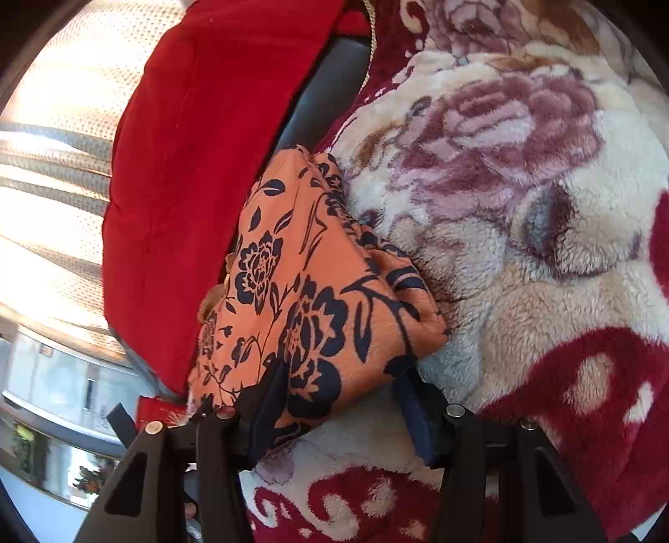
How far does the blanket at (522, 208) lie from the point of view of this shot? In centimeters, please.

Approximately 8.3 centimeters.

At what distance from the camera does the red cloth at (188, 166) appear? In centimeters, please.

Approximately 38.6 centimeters.

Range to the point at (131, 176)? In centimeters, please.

Approximately 40.9 centimeters.

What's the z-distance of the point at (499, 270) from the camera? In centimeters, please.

Approximately 8.7 centimeters.

